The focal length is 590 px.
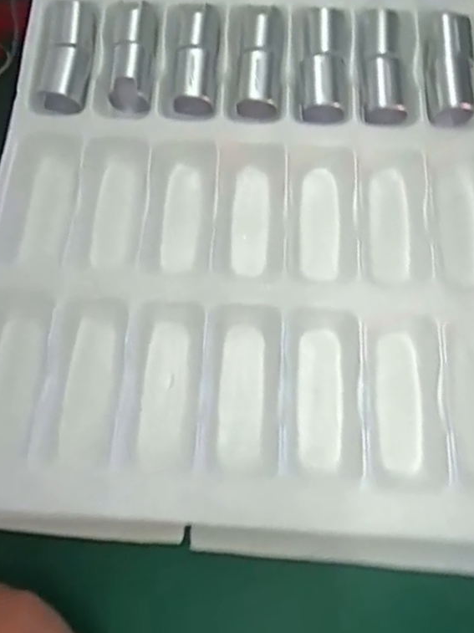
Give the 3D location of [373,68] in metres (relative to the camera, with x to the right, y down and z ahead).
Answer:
(0.091, -0.165, 0.366)

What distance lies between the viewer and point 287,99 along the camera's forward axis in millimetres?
376

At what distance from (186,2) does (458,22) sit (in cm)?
18.7

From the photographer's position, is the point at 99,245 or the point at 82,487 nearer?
the point at 82,487

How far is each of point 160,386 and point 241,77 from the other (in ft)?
0.661

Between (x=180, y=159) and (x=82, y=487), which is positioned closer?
(x=82, y=487)

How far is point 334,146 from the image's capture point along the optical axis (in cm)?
36.6

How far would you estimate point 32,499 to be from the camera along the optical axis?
12.55 inches

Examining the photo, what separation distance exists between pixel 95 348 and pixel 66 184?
113mm

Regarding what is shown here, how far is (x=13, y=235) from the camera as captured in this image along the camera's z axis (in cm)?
36.7

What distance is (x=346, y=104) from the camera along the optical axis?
37.5 cm

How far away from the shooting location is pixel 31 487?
321 millimetres

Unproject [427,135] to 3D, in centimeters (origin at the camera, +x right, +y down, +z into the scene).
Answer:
(12.5, -12.0, 36.8)

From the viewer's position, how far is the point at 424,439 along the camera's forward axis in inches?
13.59

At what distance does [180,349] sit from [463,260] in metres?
0.180

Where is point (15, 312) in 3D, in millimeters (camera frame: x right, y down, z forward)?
(-130, -6, 351)

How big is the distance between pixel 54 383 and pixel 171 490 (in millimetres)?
88

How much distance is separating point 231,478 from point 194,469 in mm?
21

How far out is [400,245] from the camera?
0.366 metres

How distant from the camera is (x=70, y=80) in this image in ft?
1.219

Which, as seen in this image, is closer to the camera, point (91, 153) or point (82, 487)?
point (82, 487)
